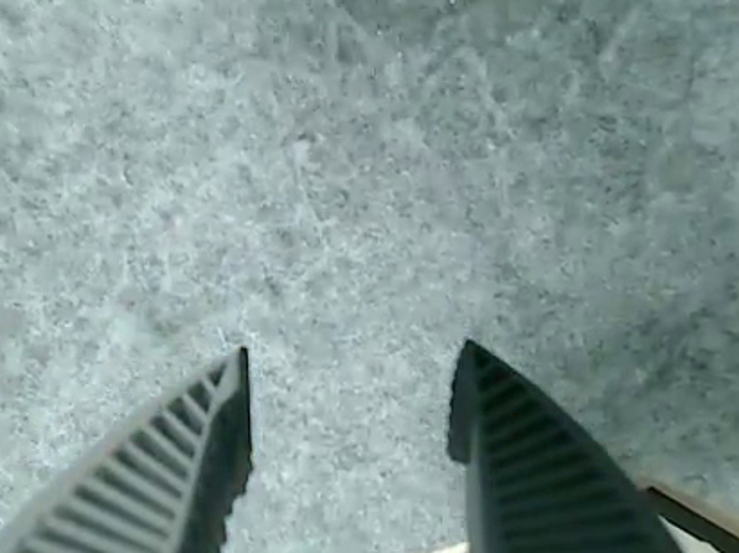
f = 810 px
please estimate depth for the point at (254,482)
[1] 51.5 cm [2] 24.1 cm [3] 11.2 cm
2
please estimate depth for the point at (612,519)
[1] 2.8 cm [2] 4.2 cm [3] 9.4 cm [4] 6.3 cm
3
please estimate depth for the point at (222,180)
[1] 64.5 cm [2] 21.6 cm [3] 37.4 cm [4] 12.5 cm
2
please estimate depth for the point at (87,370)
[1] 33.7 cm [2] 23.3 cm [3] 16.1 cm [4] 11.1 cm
2
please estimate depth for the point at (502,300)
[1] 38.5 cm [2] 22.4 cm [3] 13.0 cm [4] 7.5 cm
2
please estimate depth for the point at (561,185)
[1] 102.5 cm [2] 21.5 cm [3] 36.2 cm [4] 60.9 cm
2
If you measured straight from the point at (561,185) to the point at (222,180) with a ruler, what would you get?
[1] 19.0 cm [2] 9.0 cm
2
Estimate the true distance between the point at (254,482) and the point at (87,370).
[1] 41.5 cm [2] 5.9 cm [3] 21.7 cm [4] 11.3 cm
2
